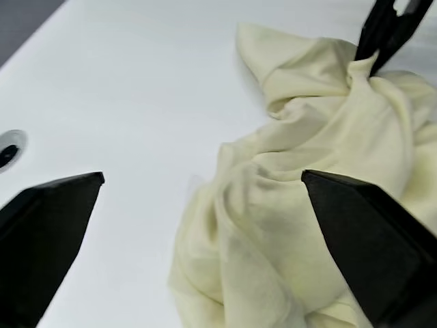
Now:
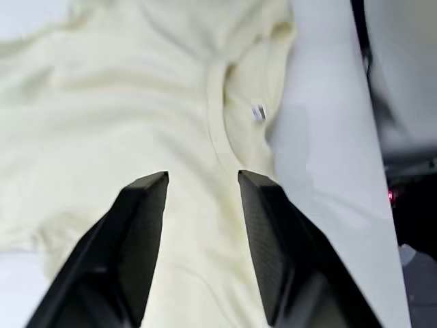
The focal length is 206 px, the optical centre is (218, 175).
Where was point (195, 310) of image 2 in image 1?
out of view
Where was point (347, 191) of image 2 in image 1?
out of view
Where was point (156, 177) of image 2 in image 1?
on the gripper
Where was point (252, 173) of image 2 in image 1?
on the gripper
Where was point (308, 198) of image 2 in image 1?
out of view
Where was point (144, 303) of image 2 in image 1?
on the gripper
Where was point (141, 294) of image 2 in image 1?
on the gripper
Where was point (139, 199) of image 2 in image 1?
on the gripper
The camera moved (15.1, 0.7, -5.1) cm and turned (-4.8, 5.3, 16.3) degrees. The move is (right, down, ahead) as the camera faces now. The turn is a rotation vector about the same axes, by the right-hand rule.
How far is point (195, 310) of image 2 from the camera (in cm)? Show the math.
In image 1: out of view, so can't triangulate
Depth ~ 16.7 cm
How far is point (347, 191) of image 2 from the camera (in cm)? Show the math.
In image 1: out of view, so can't triangulate
Depth ~ 17.1 cm
